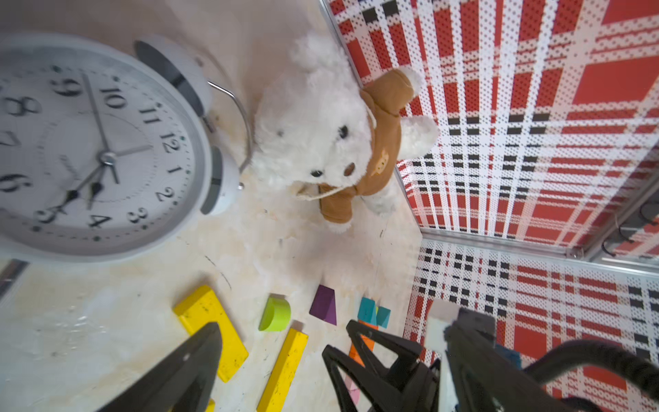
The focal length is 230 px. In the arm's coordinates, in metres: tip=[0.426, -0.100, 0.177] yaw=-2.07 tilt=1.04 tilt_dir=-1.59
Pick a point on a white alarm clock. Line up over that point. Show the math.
White alarm clock: pixel (108, 169)
Spot straight below the gripper: (164, 266)
Error right in the image ≈ -0.041 m
Error up in the image ≈ 0.067 m
Image right, in the arm's axes = (cos(yaw), sin(yaw)) = (cos(-2.07), sin(-2.07)) = (-0.479, -0.878)
Image up, in the arm's axes = (-sin(yaw), cos(yaw)) = (0.878, -0.479)
Move = error right × image right + error up × image up = -0.041 × (-0.479, -0.878) + 0.067 × (0.878, -0.479) = (0.078, 0.004) m
Goal = tip + move = (0.426, -0.100) + (0.078, 0.004) = (0.504, -0.096) m
Length of the move = √(0.078² + 0.004²) = 0.078 m
Already lined up (within 0.02 m)? 0.078 ≥ 0.02, so no
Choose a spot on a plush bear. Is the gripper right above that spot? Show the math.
Plush bear: pixel (333, 135)
Spot straight below the gripper: (164, 266)
Error right in the image ≈ 0.099 m
Error up in the image ≈ 0.102 m
Image right, in the arm's axes = (cos(yaw), sin(yaw)) = (cos(-2.07), sin(-2.07)) = (-0.479, -0.878)
Image up, in the arm's axes = (-sin(yaw), cos(yaw)) = (0.878, -0.479)
Move = error right × image right + error up × image up = 0.099 × (-0.479, -0.878) + 0.102 × (0.878, -0.479) = (0.042, -0.136) m
Goal = tip + move = (0.426, -0.100) + (0.042, -0.136) = (0.468, -0.236) m
Length of the move = √(0.042² + (-0.136)²) = 0.142 m
Lined up (within 0.02 m)? 0.142 ≥ 0.02, so no
